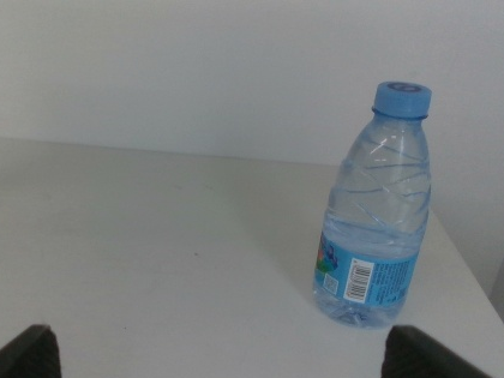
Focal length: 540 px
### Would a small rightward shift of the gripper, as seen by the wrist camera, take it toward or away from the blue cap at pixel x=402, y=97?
toward

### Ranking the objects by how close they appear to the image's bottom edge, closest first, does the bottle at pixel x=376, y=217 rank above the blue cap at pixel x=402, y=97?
yes

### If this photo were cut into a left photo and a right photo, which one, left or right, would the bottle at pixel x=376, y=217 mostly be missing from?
left

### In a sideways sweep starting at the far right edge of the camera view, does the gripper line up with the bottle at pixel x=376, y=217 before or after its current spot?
before

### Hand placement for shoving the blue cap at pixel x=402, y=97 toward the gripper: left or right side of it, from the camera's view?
right

